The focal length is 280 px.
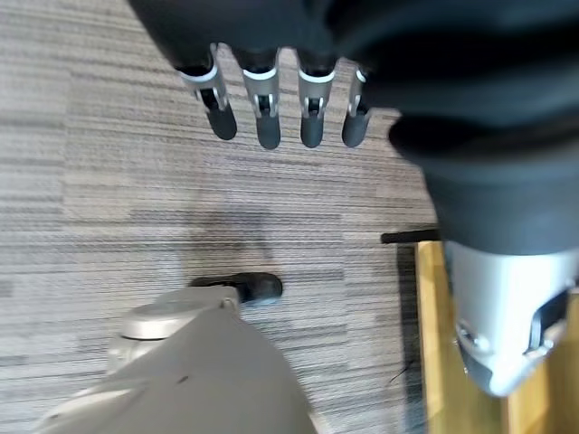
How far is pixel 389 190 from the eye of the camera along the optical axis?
2.255ft

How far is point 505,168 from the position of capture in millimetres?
59

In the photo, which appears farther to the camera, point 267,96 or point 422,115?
point 267,96

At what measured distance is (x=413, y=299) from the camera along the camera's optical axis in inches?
27.34

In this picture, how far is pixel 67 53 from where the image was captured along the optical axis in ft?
1.678

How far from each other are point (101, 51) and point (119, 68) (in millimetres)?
41

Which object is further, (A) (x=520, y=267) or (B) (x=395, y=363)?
(B) (x=395, y=363)

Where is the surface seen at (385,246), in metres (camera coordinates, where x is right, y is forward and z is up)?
(0.218, 0.679, -0.030)

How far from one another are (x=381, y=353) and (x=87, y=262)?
2.075ft

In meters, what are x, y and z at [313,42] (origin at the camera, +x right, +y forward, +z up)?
(0.005, 0.069, 0.047)

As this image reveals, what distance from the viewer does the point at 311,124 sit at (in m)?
0.165

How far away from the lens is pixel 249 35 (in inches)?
2.88

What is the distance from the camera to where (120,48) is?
53.5cm

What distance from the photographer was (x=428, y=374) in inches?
22.19

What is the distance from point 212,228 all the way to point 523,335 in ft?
1.731

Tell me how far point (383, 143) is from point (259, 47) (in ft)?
2.199

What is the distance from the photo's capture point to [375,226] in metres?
0.673

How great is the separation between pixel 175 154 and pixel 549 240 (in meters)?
0.586

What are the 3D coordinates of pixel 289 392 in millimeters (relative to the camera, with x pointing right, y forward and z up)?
(-3, 157, -88)

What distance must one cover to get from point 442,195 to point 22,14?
2.553 feet

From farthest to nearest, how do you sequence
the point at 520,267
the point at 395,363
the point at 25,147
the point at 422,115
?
the point at 395,363 > the point at 25,147 > the point at 520,267 > the point at 422,115

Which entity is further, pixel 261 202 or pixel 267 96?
pixel 261 202

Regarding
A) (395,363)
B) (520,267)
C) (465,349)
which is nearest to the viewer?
(520,267)
